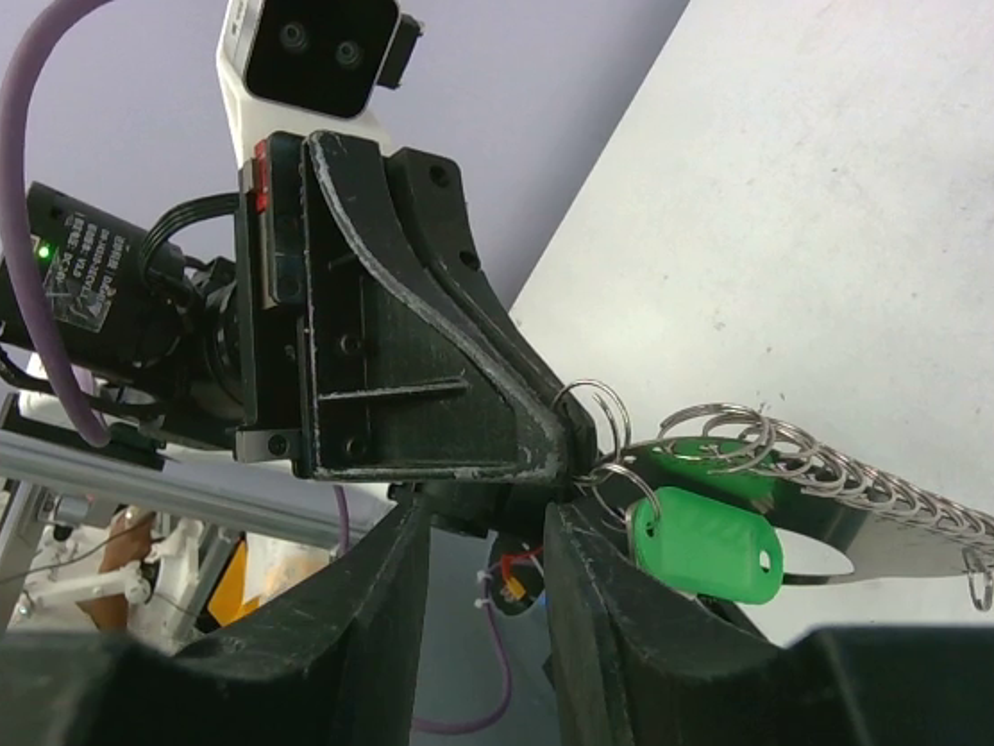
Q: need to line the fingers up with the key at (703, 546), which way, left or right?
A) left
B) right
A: B
